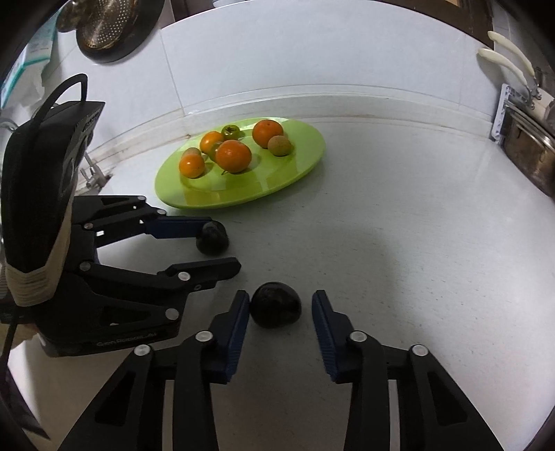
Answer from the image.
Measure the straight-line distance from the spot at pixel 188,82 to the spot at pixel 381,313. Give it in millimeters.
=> Looks like 442 mm.
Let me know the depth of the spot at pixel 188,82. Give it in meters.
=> I'd say 0.288 m.
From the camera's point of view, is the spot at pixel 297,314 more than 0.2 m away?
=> no
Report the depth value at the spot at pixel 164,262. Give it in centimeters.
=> I'd say 17.1 cm.
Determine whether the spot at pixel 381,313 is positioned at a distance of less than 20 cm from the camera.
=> yes
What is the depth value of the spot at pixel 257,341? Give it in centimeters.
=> I'd say 12.2 cm.
